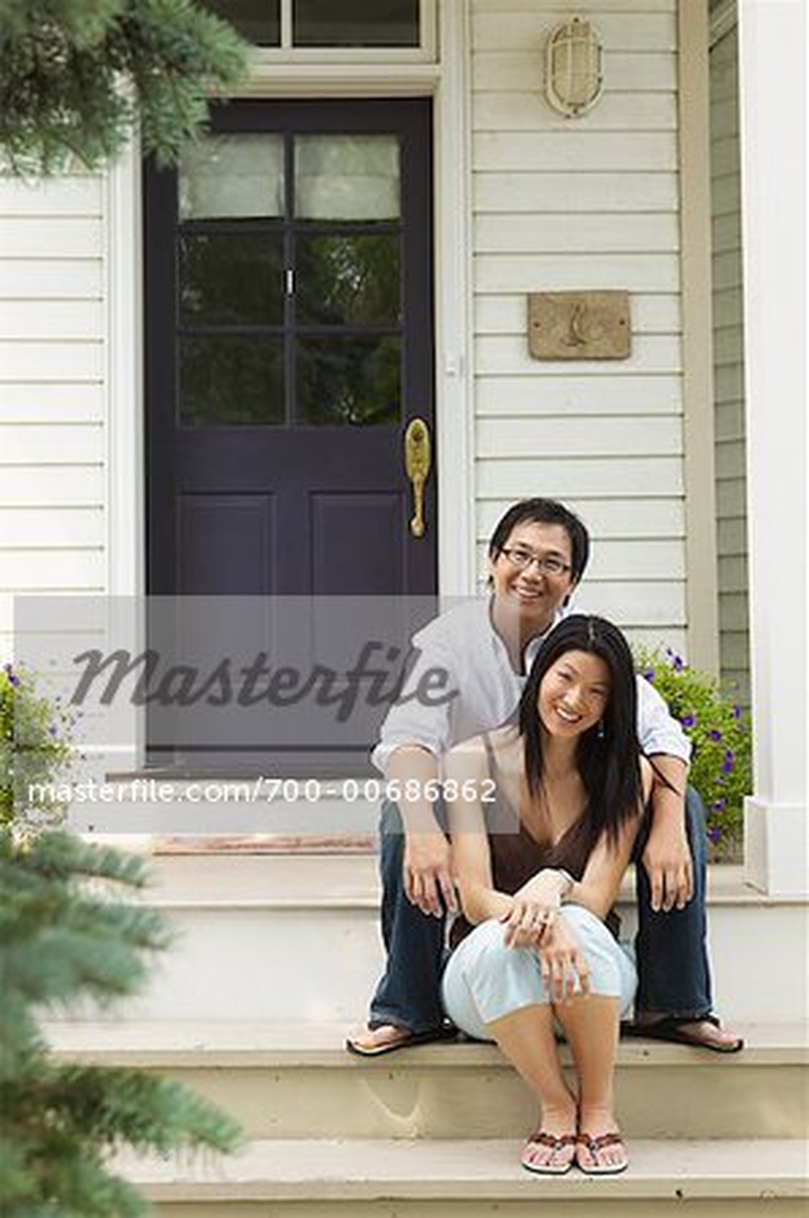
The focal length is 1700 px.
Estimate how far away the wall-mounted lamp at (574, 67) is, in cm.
489.8
